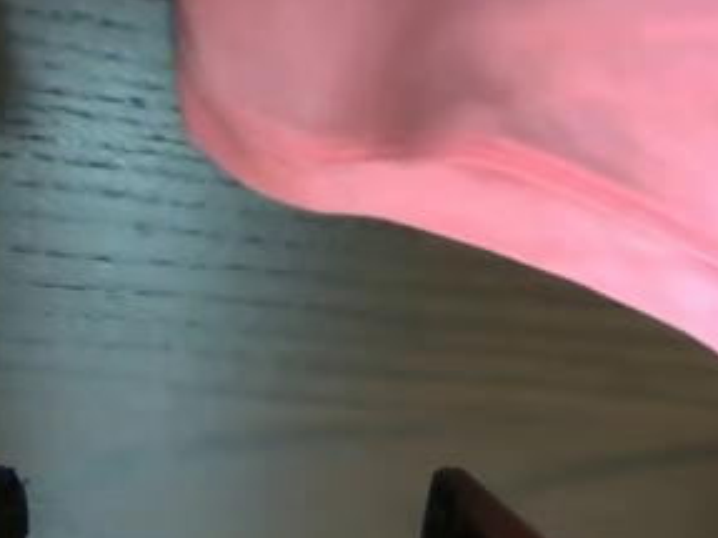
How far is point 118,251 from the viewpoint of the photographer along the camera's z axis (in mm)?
122

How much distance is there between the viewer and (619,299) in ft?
0.535

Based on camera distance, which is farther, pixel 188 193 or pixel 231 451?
pixel 231 451

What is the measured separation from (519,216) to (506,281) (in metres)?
0.017

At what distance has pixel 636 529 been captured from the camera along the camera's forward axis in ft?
0.812

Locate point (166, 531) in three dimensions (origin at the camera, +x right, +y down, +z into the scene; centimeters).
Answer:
(-4.6, 6.2, 19.0)

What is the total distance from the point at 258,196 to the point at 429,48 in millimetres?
33

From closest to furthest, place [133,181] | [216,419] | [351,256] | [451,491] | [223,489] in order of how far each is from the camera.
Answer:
[451,491]
[133,181]
[351,256]
[216,419]
[223,489]

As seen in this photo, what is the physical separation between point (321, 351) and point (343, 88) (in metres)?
0.059

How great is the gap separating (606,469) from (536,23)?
5.36 inches

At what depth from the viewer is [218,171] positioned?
117 millimetres

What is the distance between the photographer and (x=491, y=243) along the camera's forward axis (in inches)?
5.61

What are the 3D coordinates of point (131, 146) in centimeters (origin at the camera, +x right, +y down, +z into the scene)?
(-3.2, -1.7, 10.9)

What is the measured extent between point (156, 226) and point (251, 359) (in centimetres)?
3.8

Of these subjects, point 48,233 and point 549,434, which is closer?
point 48,233

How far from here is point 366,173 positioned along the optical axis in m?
0.123

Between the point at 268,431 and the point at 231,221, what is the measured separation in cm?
6.1

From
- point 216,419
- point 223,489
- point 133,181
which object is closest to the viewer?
point 133,181

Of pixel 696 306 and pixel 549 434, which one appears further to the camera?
pixel 549 434

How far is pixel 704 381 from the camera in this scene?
0.194 m

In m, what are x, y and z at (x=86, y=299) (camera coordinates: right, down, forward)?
(-0.045, 0.005, 0.128)

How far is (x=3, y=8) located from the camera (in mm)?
89

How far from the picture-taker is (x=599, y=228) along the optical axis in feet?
0.479
